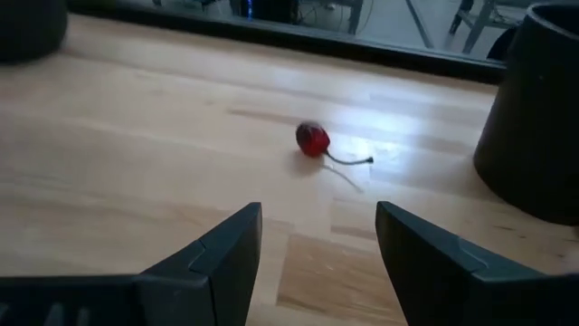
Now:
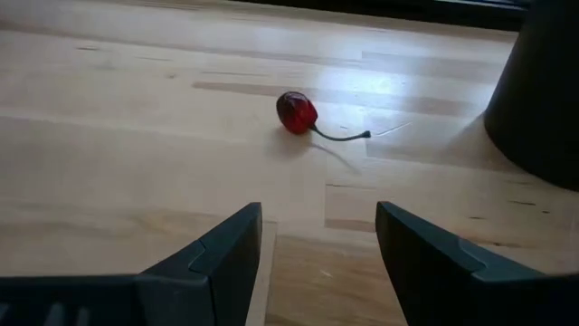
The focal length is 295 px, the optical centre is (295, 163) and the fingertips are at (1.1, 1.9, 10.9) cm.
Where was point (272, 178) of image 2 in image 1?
[288, 190]
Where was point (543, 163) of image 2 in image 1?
[520, 195]
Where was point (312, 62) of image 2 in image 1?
[328, 100]
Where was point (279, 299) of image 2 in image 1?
[289, 283]
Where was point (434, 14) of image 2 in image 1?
[433, 67]
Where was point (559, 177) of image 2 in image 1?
[534, 207]
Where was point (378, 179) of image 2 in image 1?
[379, 198]
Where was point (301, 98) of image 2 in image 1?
[317, 127]
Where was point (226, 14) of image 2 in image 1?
[257, 56]
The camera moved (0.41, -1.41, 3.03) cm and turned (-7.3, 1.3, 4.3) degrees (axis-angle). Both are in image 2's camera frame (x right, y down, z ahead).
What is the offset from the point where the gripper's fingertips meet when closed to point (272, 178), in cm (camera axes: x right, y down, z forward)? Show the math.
Match in image 1: (288, 190)
Lens distortion: small
With the camera's turn undone = (288, 190) rotated by (7.3, -1.3, -4.3) degrees = (282, 153)
Parallax in y = 153 − 178 = -25 px
Pixels from centre = 153 − 163 = -10 px
Depth = (focal length × move down − pixels from centre × move ahead) / parallax = (295 × (-1.41) − (-10) × 3.03) / (-25) = (-415.95 − (-30.3)) / (-25) = -385.65 / (-25) = 15.4 cm
Right of the camera = (x − centre x) × depth / focal length = (272 − 295) × 15.4 / 295 = -1.2 cm
Down from the camera = (y − centre y) × depth / focal length = (178 − 163) × 15.4 / 295 = 0.8 cm
From the fingertips = (right, down, depth) − fingertips = (-1.2, 0.8, 15.4) − (1.1, 1.9, 10.9) = (-2.3, -1.1, 4.5) cm
Would the fingertips close on that exact spot? no
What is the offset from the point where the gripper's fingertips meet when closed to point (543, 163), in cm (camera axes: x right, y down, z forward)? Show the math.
Match in image 1: (520, 195)
Lens distortion: small
With the camera's turn undone = (520, 195) rotated by (7.3, -1.3, -4.3) degrees = (509, 141)
Parallax in x = 509 − 543 = -34 px
Pixels from centre = 509 − 295 = 214 px
Depth = (focal length × move right − pixels from centre × move ahead) / parallax = (295 × 0.41 − 214 × 3.03) / (-34) = (120.95 − 648.42) / (-34) = -527.47 / (-34) = 15.5 cm
Right of the camera ≈ 13.2 cm
Down from the camera ≈ 0.0 cm
From the fingertips = (right, down, depth) − fingertips = (13.2, 0.0, 15.5) − (1.1, 1.9, 10.9) = (12.1, -1.9, 4.6) cm
Would the fingertips close on that exact spot? no
